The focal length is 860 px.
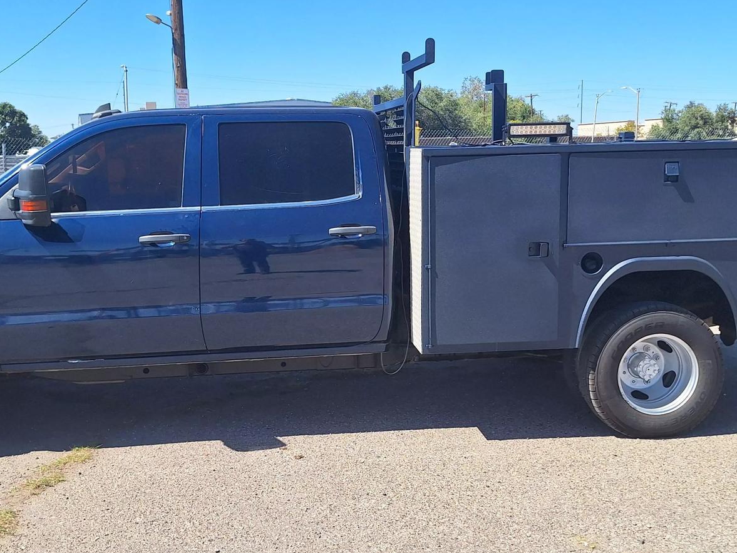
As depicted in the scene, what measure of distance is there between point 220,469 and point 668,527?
7.51 feet

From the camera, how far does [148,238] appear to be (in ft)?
15.5

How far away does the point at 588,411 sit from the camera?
5.67m

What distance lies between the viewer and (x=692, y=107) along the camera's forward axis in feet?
140

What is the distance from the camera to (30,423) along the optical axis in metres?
5.51

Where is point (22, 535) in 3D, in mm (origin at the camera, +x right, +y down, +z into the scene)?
(-1570, 1175, 3879)

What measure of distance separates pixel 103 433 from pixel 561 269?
2962 mm

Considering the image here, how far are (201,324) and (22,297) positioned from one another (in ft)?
3.23

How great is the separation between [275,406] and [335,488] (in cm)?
152

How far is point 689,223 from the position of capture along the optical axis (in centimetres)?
503

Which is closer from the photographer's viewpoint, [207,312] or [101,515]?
[101,515]

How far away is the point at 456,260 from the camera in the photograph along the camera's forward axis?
4933 mm

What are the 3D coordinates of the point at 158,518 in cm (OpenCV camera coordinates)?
(-99, 114, 404)

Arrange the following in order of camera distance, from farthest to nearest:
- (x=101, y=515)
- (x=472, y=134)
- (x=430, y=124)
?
(x=430, y=124) → (x=472, y=134) → (x=101, y=515)

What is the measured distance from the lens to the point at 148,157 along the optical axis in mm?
4894

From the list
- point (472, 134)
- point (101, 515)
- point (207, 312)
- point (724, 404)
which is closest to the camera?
point (101, 515)

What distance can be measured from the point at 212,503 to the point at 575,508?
5.78ft

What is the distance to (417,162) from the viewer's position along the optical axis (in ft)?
16.0

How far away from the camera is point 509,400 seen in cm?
598

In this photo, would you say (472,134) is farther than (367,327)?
Yes

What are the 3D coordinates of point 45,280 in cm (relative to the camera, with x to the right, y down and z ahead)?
(-178, 2, 470)

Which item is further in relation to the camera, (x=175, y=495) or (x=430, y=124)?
(x=430, y=124)

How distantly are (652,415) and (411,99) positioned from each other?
7.84 feet
